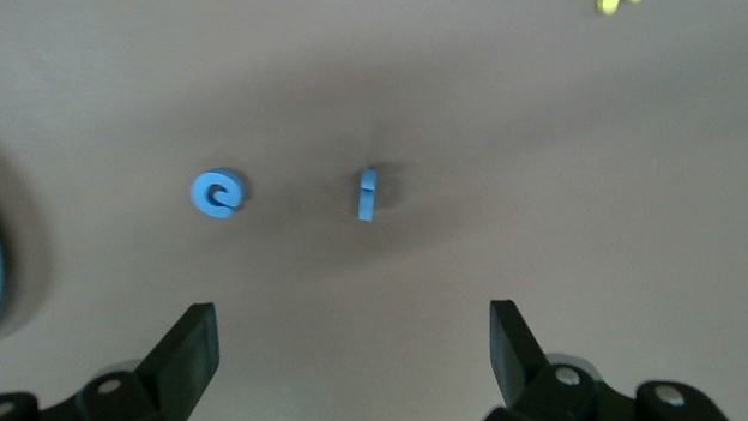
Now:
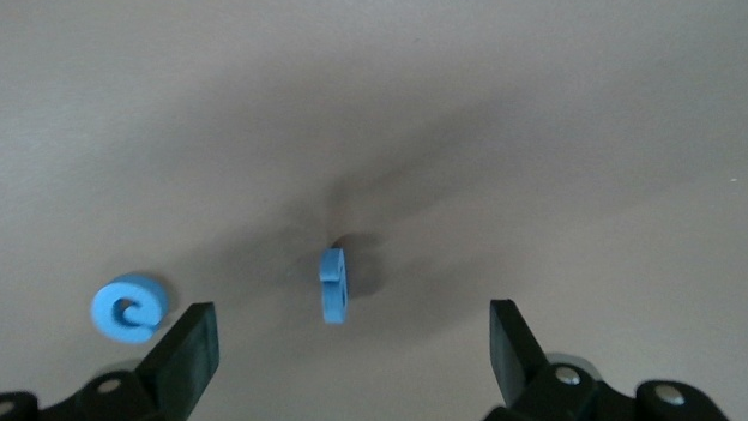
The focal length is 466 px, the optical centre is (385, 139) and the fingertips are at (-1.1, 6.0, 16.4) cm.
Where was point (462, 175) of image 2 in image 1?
[468, 132]
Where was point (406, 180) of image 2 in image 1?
[429, 130]
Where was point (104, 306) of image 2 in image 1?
[201, 187]
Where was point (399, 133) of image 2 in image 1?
[428, 96]
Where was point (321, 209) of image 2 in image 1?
[364, 141]
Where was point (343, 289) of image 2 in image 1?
[374, 199]
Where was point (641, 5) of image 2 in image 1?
[608, 32]
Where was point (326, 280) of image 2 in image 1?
[364, 187]
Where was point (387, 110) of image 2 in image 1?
[421, 79]
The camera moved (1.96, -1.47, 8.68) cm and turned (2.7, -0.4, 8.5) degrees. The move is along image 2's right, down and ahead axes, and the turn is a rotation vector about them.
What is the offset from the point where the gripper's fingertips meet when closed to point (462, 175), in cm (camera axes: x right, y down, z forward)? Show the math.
Match in image 1: (468, 132)
Lens distortion: small
With the camera's turn undone = (468, 132) rotated by (-2.7, 0.4, -8.5) degrees = (471, 141)
Shift in y = 141 − 175 = -34 px
Pixels from centre = 141 − 139 = 2 px
Depth = (focal length × move down − pixels from centre × move ahead) ÷ shift = (466 × (-1.47) − 2 × 8.68) ÷ (-34) = (-685.02 − 17.36) ÷ (-34) = -702.38 ÷ (-34) = 20.7 cm
Right of the camera = (x − centre x) × depth ÷ focal length = (462 − 385) × 20.7 ÷ 466 = 3.4 cm
Down from the camera = (y − centre y) × depth ÷ focal length = (175 − 139) × 20.7 ÷ 466 = 1.6 cm
Offset = (right, down, depth) − fingertips = (3.4, 1.6, 20.7) − (-1.1, 6.0, 16.4) = (4.5, -4.4, 4.3) cm
Between the fingers? no
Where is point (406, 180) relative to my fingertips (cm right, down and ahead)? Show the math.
Match in image 1: (429, 130)
Lens distortion: small
With the camera's turn undone = (429, 130) rotated by (-2.7, 0.4, -8.5) degrees = (432, 145)
Shift in y = 145 − 180 = -35 px
Pixels from centre = 145 − 139 = 6 px
Depth = (focal length × move down − pixels from centre × move ahead) ÷ shift = (466 × (-1.47) − 6 × 8.68) ÷ (-35) = (-685.02 − 52.08) ÷ (-35) = -737.1 ÷ (-35) = 21.1 cm
Right of the camera = (x − centre x) × depth ÷ focal length = (406 − 385) × 21.1 ÷ 466 = 1.0 cm
Down from the camera = (y − centre y) × depth ÷ focal length = (180 − 139) × 21.1 ÷ 466 = 1.9 cm
Offset = (right, down, depth) − fingertips = (1.0, 1.9, 21.1) − (-1.1, 6.0, 16.4) = (2.1, -4.1, 4.7) cm
Between the fingers? no
